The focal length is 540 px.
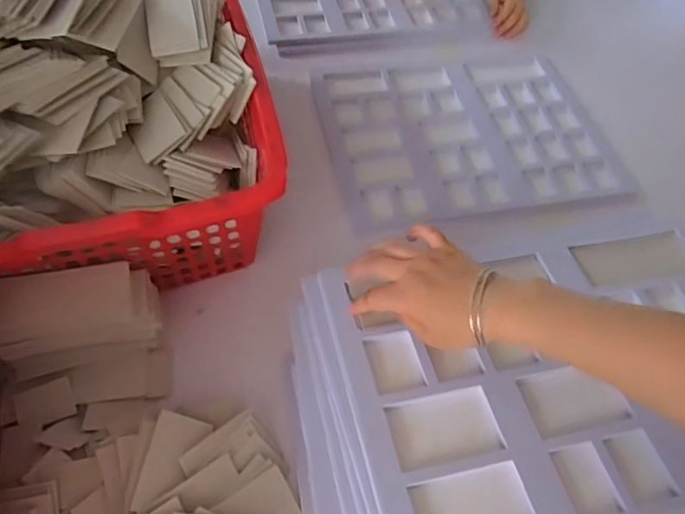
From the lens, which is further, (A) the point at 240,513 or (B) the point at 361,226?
(B) the point at 361,226

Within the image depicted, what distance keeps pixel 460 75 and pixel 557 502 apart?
0.699 m

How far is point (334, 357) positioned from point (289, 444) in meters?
0.122

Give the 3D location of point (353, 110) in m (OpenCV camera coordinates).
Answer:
(0.017, -0.234, 0.858)

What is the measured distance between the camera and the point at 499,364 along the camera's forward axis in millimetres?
482

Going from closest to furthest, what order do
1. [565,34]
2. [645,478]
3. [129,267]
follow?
1. [645,478]
2. [129,267]
3. [565,34]

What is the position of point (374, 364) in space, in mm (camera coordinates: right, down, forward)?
(30, 99, 492)

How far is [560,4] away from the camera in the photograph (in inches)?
53.12

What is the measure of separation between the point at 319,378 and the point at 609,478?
0.828 feet

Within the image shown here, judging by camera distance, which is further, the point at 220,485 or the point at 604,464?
the point at 220,485

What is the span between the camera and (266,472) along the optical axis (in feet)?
1.640

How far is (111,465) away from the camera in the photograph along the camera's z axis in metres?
0.478

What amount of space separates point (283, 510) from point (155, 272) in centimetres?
28.6

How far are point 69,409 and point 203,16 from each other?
455 mm

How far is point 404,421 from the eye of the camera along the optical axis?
0.452 m

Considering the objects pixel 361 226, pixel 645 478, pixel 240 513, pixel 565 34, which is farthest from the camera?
pixel 565 34

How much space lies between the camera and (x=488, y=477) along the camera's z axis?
42.4 cm

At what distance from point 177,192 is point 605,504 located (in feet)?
1.569

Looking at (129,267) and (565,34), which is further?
(565,34)

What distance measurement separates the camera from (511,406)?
1.515ft

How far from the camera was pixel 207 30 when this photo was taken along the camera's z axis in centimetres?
62.2

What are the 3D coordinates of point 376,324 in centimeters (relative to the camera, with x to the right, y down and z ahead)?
(3.2, 6.4, 50.9)

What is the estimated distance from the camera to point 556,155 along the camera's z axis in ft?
2.669
